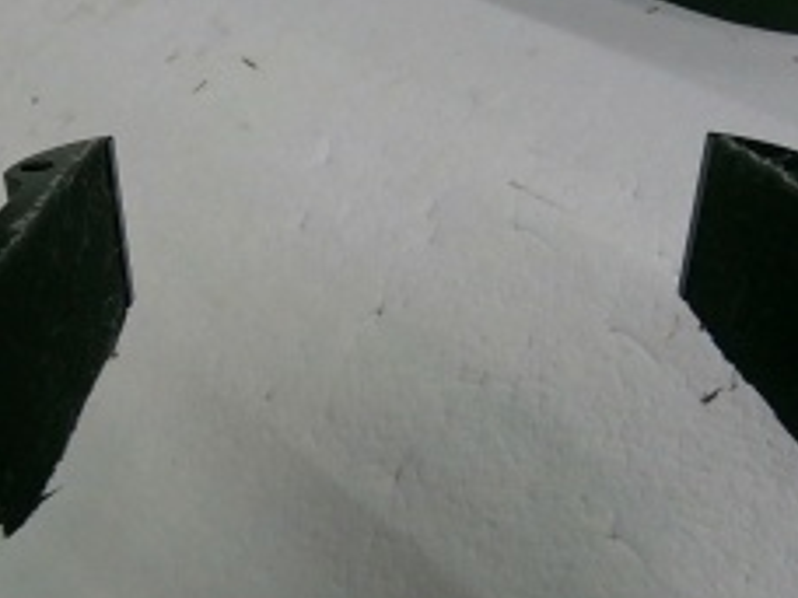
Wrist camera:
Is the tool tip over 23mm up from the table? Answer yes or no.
Yes
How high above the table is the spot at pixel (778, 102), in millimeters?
~0mm
